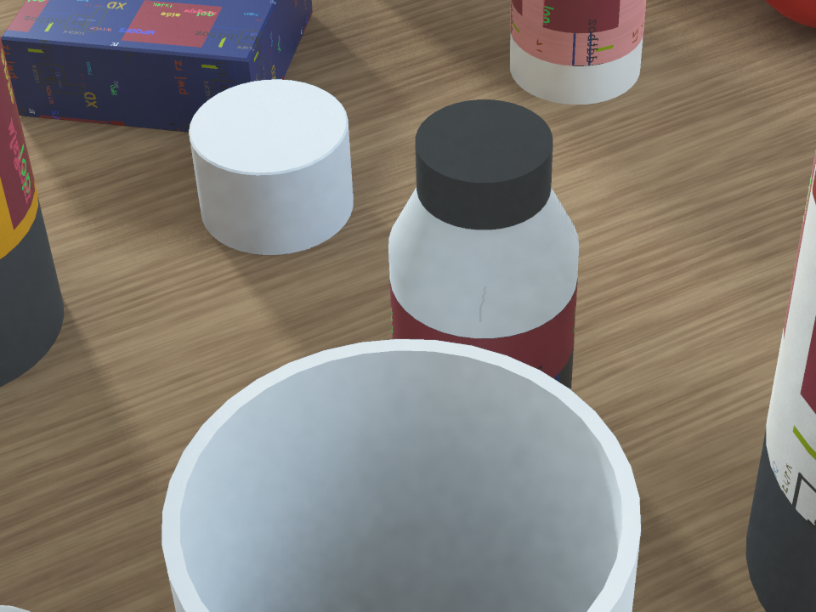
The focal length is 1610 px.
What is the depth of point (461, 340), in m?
0.36
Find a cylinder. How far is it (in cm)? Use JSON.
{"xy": [272, 166], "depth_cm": 45.0}
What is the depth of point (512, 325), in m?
0.36
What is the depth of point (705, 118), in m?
0.51
